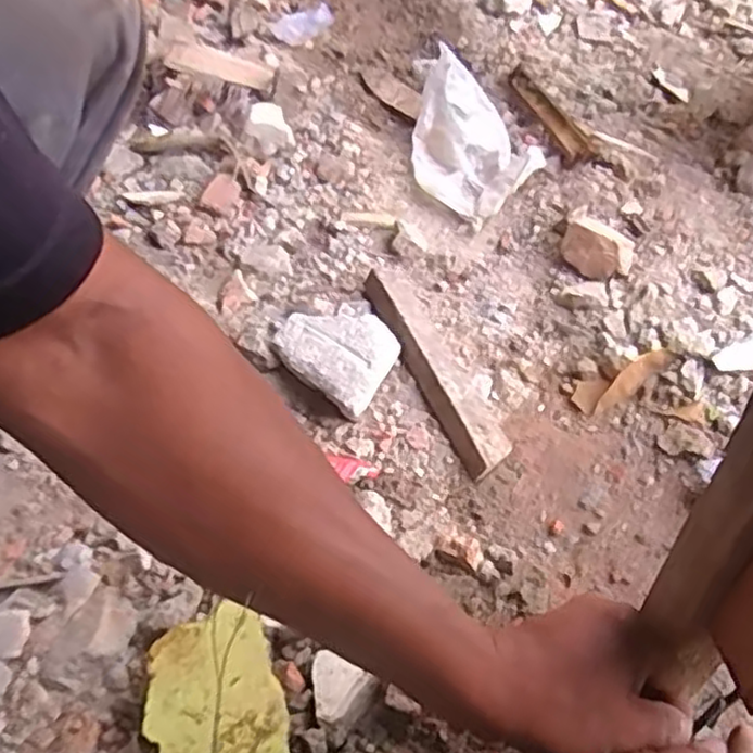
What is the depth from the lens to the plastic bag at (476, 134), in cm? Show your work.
Edge pixels: (415, 60), (525, 182)
Physical size parallel to the image plane ≈ 17.2 cm
Size in the image = √((525 − 415)² + (182 − 60)²) = 164 px
Focal length ≈ 770 px
Depth = focal length × physical size ÷ size in the image = 770 × 17.2 ÷ 164 = 80.8 cm
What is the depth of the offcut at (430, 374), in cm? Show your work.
Edge pixels: (375, 268), (493, 469)
Physical size parallel to the image plane ≈ 19.6 cm
Size in the image = √((493 − 375)² + (469 − 268)²) = 233 px
Depth = focal length × physical size ÷ size in the image = 770 × 19.6 ÷ 233 = 64.8 cm
